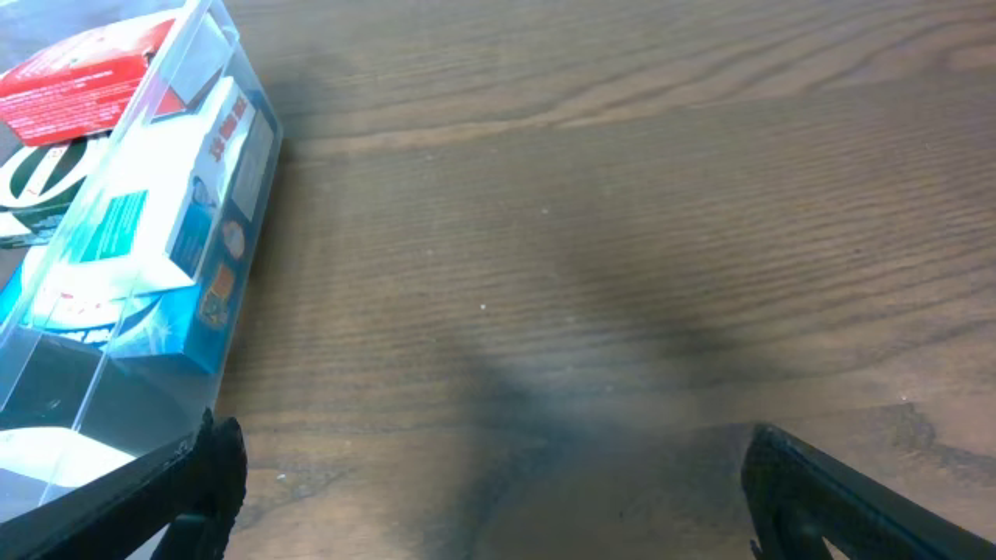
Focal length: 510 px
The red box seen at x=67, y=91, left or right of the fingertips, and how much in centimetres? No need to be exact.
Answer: Left: 19 centimeters
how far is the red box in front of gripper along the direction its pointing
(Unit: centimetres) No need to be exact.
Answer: 17 centimeters
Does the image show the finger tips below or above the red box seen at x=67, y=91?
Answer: Below
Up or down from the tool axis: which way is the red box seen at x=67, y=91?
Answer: Up
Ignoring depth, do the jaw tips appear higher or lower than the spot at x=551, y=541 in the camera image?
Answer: Higher
